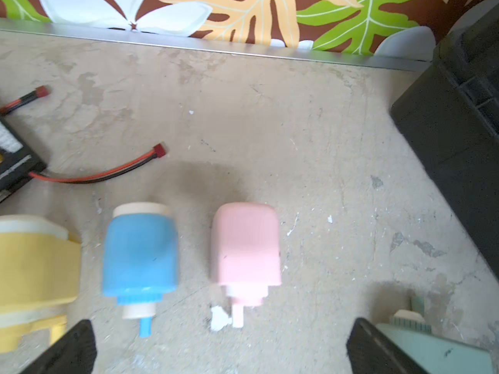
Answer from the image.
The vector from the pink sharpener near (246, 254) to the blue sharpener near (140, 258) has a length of 3 in.
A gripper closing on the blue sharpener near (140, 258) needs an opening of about 2 in.
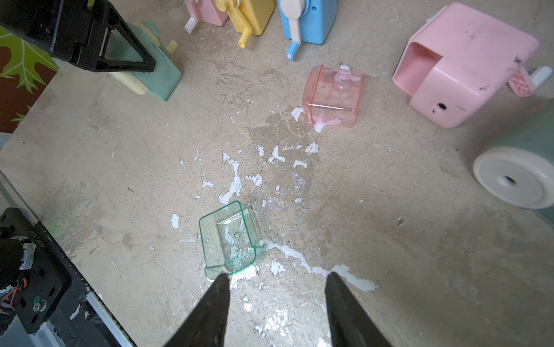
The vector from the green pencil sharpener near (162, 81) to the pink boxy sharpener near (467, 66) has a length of 14 in.
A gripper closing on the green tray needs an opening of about 3 in.
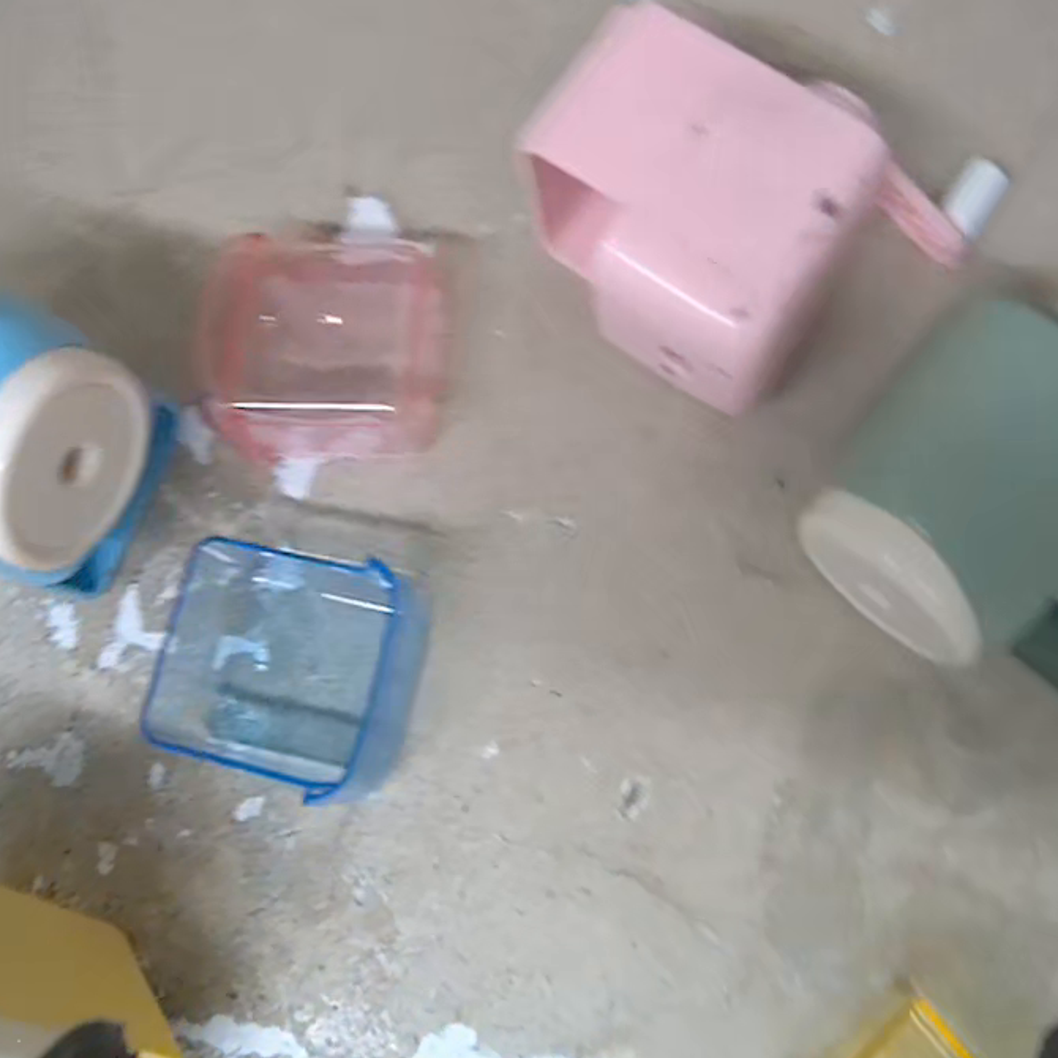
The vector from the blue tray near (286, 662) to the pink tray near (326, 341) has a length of 3 in.
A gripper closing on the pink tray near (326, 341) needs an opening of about 3 in.
